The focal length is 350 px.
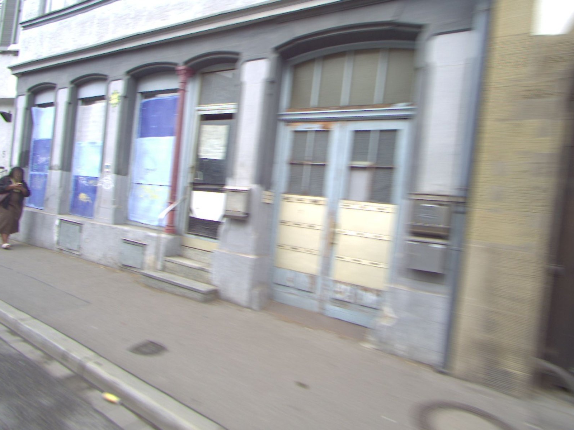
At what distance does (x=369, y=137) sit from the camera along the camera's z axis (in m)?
4.19

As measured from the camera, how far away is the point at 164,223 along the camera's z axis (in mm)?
5951

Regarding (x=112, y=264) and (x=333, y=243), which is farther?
(x=112, y=264)

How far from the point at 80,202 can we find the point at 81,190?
0.81 feet

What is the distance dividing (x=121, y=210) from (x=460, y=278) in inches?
223

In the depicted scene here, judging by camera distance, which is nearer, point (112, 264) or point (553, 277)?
point (553, 277)

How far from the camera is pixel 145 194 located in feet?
20.7

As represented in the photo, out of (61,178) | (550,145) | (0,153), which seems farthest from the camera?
(0,153)

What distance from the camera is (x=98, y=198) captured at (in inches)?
260

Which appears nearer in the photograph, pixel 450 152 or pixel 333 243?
pixel 450 152

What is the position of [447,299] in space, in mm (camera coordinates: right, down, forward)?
(1535, 779, 3325)

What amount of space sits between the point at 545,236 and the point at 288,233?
9.28 feet

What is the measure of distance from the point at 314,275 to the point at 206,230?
197cm

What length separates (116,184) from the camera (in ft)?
21.0

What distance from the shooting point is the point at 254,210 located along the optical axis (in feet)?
15.3

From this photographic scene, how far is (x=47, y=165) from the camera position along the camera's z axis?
320 inches

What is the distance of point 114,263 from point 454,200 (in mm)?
5388

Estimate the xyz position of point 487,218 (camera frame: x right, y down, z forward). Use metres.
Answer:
(1.78, 0.03, 3.11)

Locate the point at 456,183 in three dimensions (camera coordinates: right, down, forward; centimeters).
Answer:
(166, -30, 342)

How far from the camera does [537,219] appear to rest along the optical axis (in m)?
2.89

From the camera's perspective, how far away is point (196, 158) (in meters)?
5.72

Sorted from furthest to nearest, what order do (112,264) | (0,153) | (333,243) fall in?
(0,153) > (112,264) > (333,243)

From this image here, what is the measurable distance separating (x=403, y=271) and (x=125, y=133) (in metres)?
5.33
